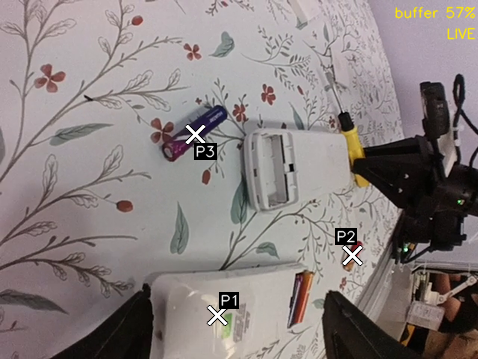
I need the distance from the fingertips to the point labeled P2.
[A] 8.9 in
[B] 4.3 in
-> A
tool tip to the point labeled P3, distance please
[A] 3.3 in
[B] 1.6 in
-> A
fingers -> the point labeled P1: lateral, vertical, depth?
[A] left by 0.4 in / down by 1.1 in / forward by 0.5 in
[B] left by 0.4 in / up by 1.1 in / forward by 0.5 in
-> A
